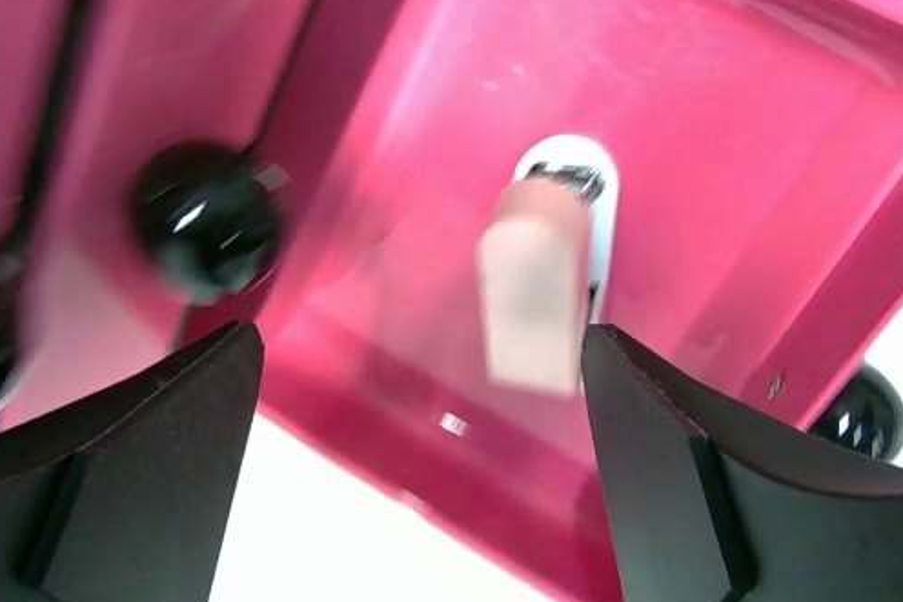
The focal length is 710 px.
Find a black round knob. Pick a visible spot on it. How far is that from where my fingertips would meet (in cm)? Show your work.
Where the fingertips would meet: at (419, 339), depth ≈ 14.9 cm
Black round knob: at (206, 215), depth ≈ 12.4 cm
Forward = object depth - fingertip depth = 12.4 - 14.9 = -2.5 cm
Right of the fingertips ≈ -3.6 cm
Down from the fingertips ≈ -2.4 cm
Distance = sqrt(forward^2 + right^2 + down^2) = sqrt((-2.5)^2 + (-3.6)^2 + (-2.4)^2) = 5.0 cm
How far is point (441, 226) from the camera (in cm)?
21.6
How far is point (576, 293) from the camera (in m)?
0.150
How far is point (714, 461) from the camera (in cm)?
7.9
